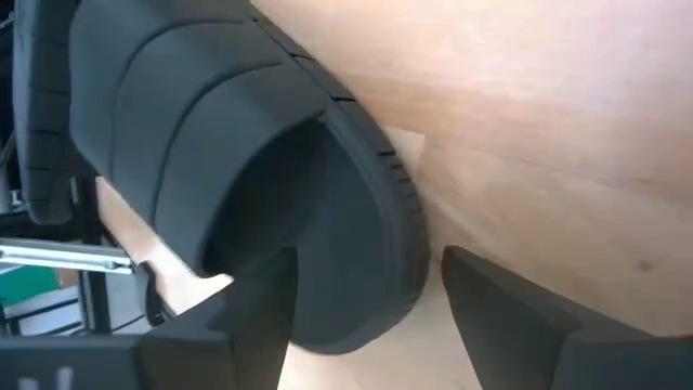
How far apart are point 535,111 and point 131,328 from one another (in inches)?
17.75

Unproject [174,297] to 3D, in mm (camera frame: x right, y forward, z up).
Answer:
(-140, 287, -81)

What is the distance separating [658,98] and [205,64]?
10.9 cm

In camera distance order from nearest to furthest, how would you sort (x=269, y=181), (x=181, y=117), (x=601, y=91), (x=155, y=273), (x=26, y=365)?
(x=26, y=365)
(x=601, y=91)
(x=181, y=117)
(x=269, y=181)
(x=155, y=273)

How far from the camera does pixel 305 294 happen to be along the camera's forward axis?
0.441ft

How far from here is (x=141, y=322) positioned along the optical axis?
356mm

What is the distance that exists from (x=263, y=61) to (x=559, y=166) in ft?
0.284

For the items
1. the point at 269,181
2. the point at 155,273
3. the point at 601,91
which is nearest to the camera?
the point at 601,91

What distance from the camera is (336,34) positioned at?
124mm

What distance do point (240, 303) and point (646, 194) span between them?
0.087 metres

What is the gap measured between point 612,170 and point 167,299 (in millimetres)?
325

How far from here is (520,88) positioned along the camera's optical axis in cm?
8.7

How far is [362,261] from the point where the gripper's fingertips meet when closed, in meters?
0.009

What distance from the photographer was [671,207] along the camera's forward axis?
7.1 centimetres

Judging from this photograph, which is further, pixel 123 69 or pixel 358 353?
pixel 358 353

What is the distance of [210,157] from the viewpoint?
0.099m

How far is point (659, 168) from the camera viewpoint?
7.2cm

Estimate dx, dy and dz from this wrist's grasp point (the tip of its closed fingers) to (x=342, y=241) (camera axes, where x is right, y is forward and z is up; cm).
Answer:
(-1.1, 1.2, 0.4)

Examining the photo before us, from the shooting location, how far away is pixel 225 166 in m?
0.097

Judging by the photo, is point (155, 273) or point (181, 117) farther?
point (155, 273)

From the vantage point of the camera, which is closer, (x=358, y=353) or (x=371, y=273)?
(x=371, y=273)

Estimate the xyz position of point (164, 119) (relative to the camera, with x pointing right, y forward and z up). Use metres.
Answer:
(-0.054, 0.105, 0.024)

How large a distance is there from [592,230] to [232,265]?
0.431ft

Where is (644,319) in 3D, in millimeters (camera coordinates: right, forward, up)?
(67, 78, -27)

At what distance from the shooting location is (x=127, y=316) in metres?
0.394

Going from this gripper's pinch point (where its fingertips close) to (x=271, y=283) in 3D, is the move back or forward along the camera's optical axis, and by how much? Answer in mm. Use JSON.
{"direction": "back", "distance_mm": 32}

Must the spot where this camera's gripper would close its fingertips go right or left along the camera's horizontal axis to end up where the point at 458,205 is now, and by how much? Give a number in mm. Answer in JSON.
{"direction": "right", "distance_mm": 23}
